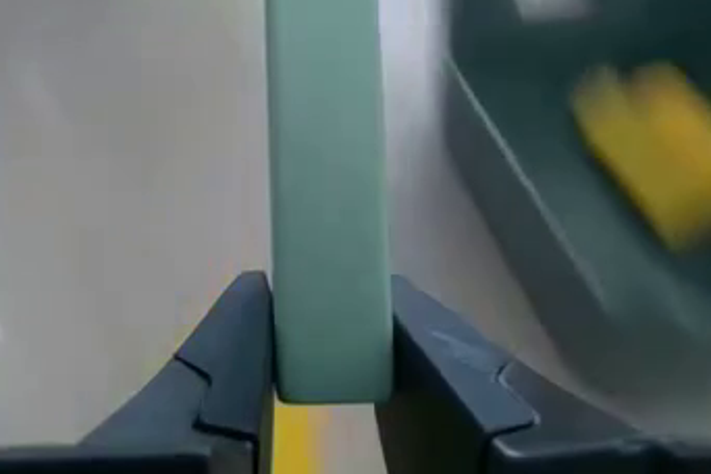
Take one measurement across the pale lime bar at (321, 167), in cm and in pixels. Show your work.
Real span ~ 1.4 cm
Endpoints: (270, 170), (382, 165)
Span in pixels = sqrt((382 - 270)**2 + (170 - 165)**2) = 112 px
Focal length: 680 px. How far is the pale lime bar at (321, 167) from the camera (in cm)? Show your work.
Depth = focal length * real span / span in pixels = 680 * 1.4 / 112 = 8.5 cm
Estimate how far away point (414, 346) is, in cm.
7.9
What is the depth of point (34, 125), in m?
0.323
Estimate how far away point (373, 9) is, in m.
0.086
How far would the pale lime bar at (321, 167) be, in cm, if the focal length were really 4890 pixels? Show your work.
Depth = focal length * real span / span in pixels = 4890 * 1.4 / 112 = 61.1 cm
